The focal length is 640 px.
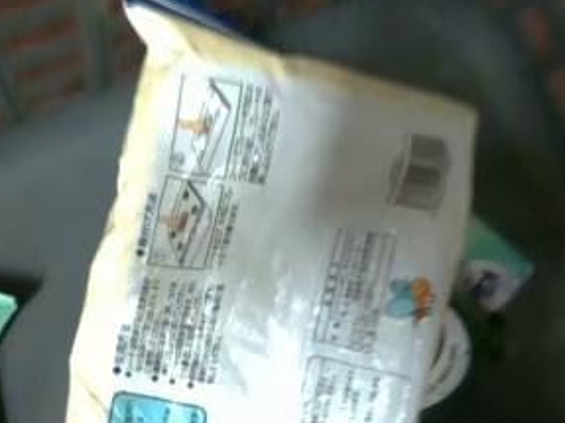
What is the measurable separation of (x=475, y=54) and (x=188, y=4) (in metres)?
0.16

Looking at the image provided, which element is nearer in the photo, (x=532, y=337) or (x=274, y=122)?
(x=274, y=122)

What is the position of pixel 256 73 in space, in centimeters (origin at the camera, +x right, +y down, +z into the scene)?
(-0.8, -4.0, 19.1)

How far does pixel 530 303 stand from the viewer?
300mm

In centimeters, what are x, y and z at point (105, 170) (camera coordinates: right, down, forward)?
(-7.3, -1.7, 25.7)

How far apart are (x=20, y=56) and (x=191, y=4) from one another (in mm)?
57

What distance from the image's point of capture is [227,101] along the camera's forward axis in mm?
189

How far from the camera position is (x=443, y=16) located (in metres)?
0.31

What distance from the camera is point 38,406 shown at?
0.24 metres

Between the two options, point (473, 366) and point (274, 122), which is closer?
point (274, 122)

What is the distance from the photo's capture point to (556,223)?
30.9 centimetres

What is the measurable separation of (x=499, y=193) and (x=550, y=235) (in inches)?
1.14

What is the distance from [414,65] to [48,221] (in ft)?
0.58

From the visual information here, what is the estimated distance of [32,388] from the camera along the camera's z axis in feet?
0.78

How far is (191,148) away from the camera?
0.19m

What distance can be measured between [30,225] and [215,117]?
0.10 metres

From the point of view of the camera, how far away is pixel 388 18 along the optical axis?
300mm

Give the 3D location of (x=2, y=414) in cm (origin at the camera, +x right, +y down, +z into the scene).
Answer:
(-10.9, 8.0, 23.4)

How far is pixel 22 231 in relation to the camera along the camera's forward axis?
0.24 meters

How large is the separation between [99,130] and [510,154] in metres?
0.18
